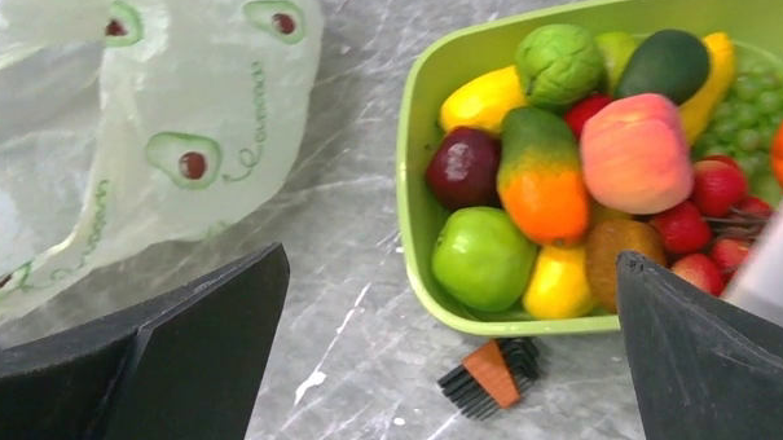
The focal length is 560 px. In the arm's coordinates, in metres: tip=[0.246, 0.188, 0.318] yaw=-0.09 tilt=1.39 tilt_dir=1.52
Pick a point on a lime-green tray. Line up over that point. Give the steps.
Lime-green tray: pixel (686, 4)
Where the gripper would land: (550, 418)
Gap right in the picture ≈ 0.144 m
Gap up in the picture ≈ 0.320 m
Picture right, in the arm's axes = (cos(yaw), sin(yaw)) = (cos(-0.09), sin(-0.09)) = (0.996, -0.090)
Picture up, in the arm's axes = (-sin(yaw), cos(yaw)) = (0.090, 0.996)
Move = gap right · picture right + gap up · picture up = 0.144 · (0.996, -0.090) + 0.320 · (0.090, 0.996) = (0.172, 0.306) m
Goal = tip + move = (0.246, 0.188) + (0.172, 0.306) = (0.418, 0.494) m
Distance to move = √(0.172² + 0.306²) = 0.351 m
Lined up to begin with (within 0.02 m)? 0.351 ≥ 0.02, so no
